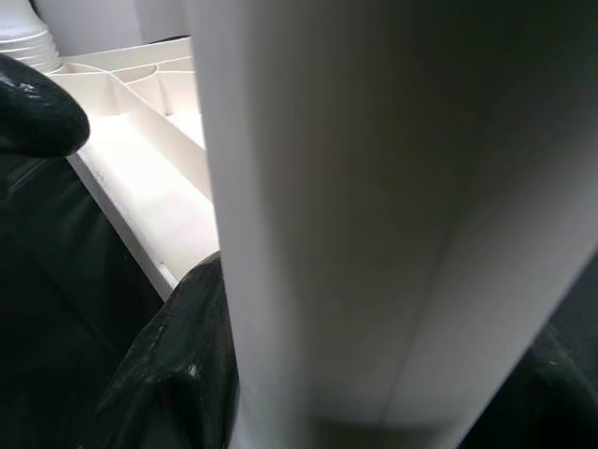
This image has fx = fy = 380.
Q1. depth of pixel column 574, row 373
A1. around 5.6cm

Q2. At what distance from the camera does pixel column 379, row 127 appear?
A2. around 4.3cm

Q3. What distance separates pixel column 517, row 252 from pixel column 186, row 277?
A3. around 5.7cm

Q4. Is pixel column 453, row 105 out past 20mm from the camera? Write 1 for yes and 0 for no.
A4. 1

